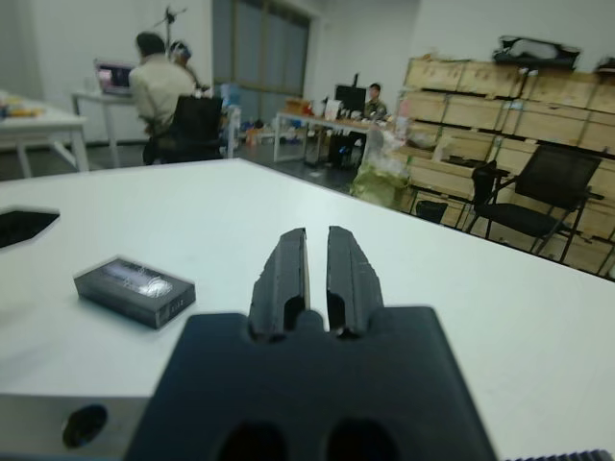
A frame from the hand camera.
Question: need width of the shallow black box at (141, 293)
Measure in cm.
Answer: 5.8 centimetres

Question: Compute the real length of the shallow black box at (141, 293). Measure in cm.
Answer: 11.5 centimetres

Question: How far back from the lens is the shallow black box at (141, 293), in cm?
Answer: 29.2 centimetres

